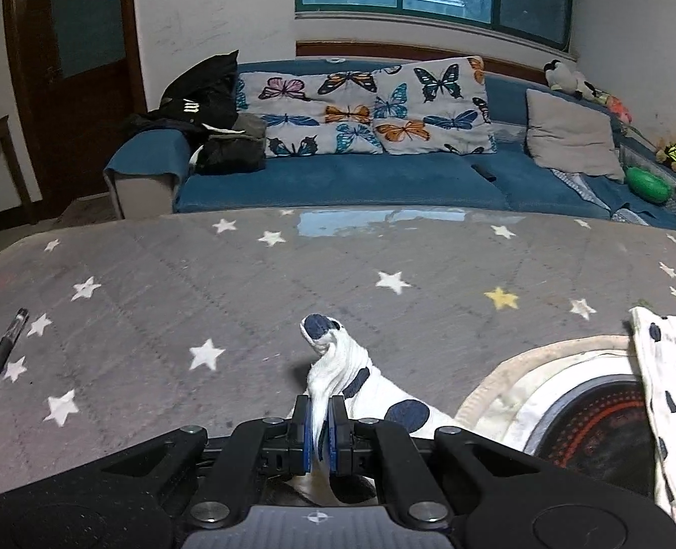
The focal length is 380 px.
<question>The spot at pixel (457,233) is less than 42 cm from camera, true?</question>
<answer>Yep.</answer>
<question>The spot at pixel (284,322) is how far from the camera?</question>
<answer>23.9 cm.</answer>
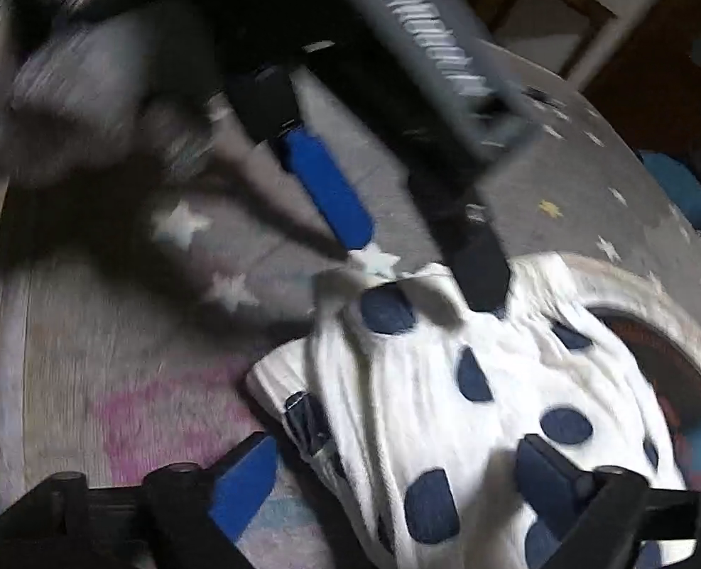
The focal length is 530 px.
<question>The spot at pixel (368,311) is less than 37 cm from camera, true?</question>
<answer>Yep.</answer>
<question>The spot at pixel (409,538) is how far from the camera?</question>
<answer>13.5 cm.</answer>
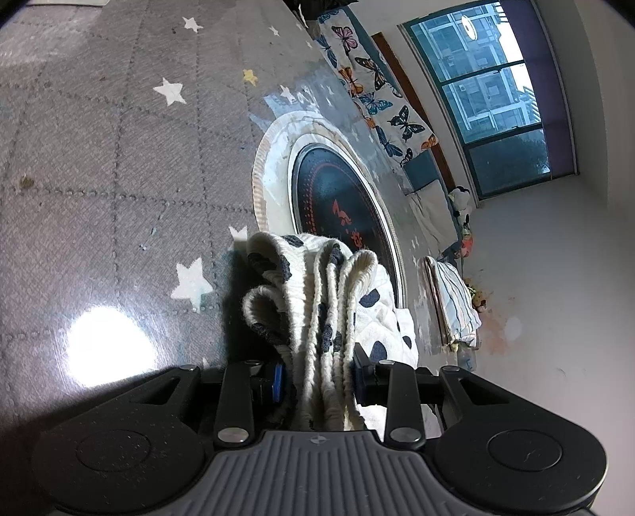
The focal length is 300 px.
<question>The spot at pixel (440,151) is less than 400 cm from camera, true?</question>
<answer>Yep.</answer>
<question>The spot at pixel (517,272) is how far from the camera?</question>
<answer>211.2 cm.</answer>
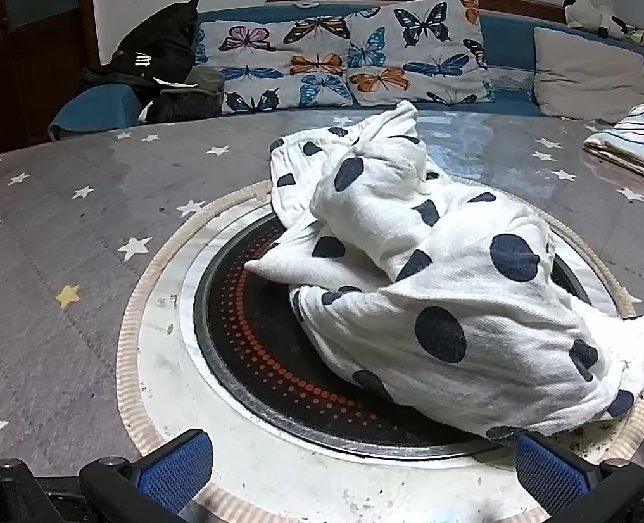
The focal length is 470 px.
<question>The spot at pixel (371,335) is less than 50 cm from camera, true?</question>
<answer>Yep.</answer>
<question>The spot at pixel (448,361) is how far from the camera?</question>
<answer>17.1 cm.</answer>
